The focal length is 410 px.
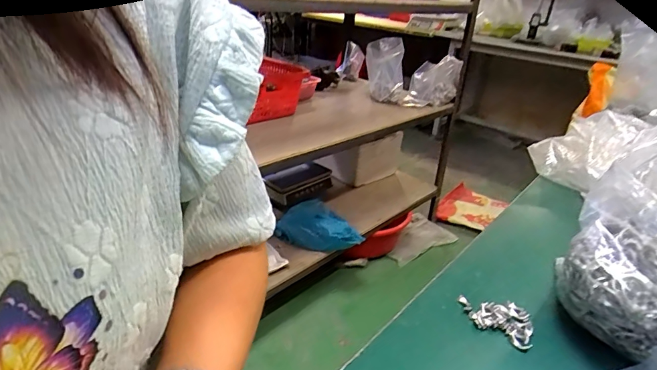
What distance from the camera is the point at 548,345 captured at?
1.191 ft

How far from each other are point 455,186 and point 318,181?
1098 millimetres

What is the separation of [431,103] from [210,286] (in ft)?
4.810

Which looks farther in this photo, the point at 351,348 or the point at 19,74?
the point at 351,348

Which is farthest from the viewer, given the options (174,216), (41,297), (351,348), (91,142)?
(351,348)

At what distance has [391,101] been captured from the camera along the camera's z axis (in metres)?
1.663

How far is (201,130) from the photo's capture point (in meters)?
0.238

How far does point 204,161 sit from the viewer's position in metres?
0.238

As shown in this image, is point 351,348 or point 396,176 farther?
point 396,176

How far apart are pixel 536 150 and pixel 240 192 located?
573 millimetres

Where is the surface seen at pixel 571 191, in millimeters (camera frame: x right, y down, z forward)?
(378, 10, 643)

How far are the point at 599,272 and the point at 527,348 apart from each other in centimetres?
8.9

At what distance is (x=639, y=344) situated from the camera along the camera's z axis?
316mm

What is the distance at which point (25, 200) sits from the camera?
150 mm

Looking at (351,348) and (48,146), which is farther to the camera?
(351,348)

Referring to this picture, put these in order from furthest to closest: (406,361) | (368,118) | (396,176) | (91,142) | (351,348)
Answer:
(396,176), (368,118), (351,348), (406,361), (91,142)

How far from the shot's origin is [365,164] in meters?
1.745

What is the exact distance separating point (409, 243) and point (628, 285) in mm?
1485

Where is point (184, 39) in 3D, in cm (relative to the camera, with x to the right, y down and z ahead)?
(-8.1, -8.2, 23.2)

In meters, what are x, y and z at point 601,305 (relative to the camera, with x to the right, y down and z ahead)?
(0.207, 0.092, 0.312)

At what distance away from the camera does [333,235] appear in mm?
1293

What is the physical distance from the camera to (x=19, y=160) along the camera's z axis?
15.3 centimetres

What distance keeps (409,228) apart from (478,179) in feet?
2.524
